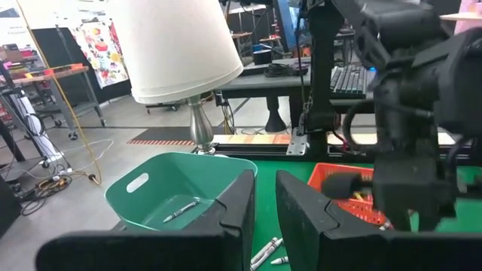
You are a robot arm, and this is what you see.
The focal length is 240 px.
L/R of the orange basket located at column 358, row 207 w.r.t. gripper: Right.
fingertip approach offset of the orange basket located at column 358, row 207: 27.8 centimetres.
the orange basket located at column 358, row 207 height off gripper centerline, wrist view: Down by 21.6 centimetres.
